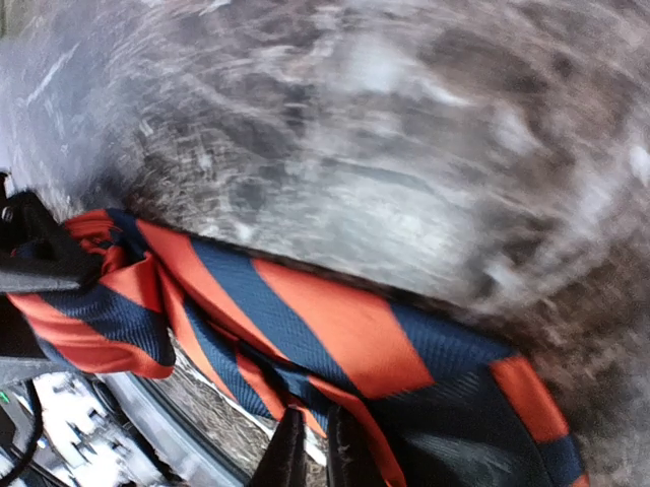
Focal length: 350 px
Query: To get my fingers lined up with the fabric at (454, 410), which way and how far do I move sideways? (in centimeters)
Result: right 2.7 centimeters
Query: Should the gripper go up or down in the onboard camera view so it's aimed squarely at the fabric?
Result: up
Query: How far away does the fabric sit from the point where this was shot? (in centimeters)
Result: 6.0 centimeters
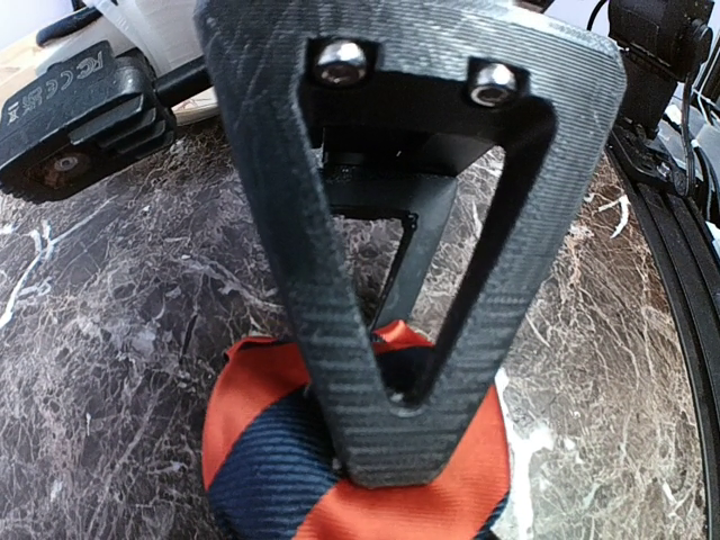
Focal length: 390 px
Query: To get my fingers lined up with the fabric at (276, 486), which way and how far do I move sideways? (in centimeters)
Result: left 1.4 centimeters
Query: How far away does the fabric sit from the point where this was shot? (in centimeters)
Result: 5.4 centimeters
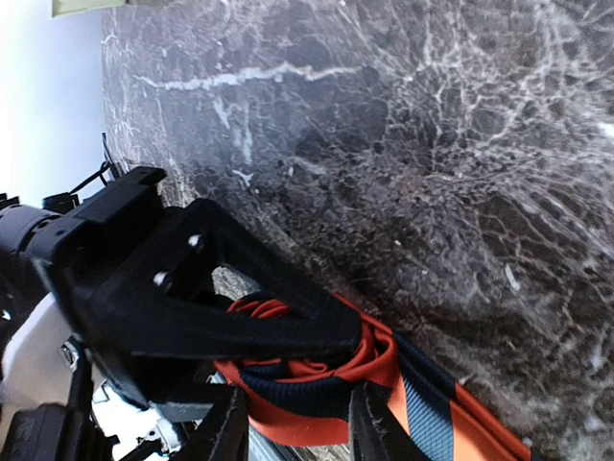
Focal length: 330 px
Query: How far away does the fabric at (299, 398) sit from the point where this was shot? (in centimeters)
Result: 8.9 centimeters
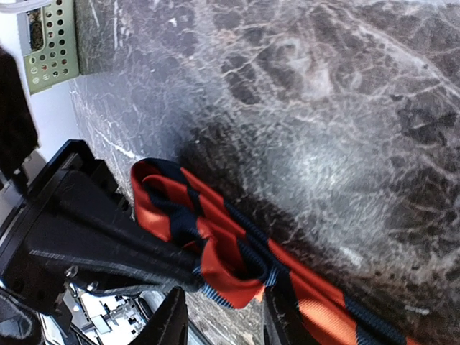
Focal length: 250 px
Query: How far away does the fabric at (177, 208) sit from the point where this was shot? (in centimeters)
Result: 11.4 centimeters
